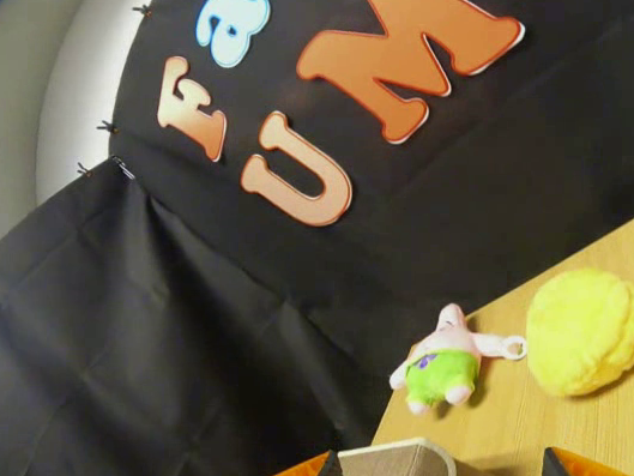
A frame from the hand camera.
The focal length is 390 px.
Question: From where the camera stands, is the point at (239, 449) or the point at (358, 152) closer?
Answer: point at (358, 152)

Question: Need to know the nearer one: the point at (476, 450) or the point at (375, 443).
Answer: point at (476, 450)

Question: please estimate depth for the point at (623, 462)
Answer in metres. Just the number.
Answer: 0.221

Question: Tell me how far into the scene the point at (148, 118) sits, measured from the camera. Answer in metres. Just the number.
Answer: 1.183

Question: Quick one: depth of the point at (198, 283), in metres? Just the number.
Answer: 1.252

